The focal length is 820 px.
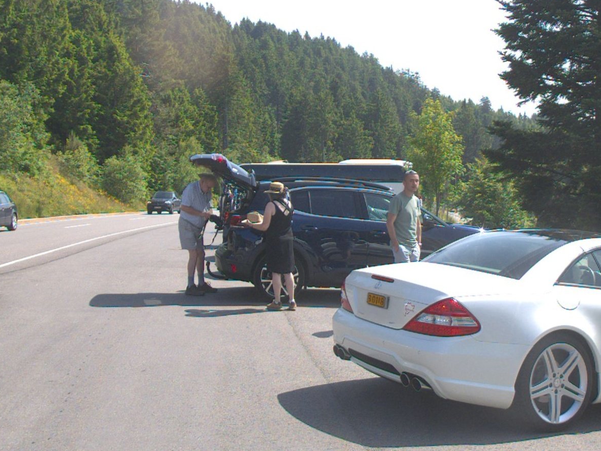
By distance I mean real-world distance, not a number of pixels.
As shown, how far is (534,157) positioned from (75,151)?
5436 cm

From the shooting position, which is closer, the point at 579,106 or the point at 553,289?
the point at 553,289

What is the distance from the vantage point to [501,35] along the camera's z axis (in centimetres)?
2200

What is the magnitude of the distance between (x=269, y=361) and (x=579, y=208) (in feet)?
44.4

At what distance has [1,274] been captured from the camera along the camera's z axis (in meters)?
14.3

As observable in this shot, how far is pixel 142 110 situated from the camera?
80.0 metres

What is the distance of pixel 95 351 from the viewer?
26.0ft

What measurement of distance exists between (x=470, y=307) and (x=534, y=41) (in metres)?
17.3

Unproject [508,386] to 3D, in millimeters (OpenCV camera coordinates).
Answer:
(1349, 996, 5343)

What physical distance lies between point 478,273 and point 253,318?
4425mm

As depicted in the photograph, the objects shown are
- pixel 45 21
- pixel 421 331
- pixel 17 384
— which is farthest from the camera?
pixel 45 21

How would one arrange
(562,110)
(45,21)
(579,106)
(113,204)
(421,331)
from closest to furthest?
(421,331)
(562,110)
(579,106)
(45,21)
(113,204)

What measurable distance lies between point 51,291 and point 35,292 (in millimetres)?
218

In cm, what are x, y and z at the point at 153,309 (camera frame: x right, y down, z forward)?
(-187, 101, 1051)

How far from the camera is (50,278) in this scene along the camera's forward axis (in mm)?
13485

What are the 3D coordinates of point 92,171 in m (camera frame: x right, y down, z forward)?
(-18.62, -4.62, 73.84)

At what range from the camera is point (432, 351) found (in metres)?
5.38

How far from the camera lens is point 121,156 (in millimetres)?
77001

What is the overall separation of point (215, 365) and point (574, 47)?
14.6 metres

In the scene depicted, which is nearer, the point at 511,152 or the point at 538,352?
the point at 538,352

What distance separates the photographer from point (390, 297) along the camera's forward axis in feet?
19.4

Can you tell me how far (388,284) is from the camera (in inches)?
231

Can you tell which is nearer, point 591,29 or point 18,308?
point 18,308
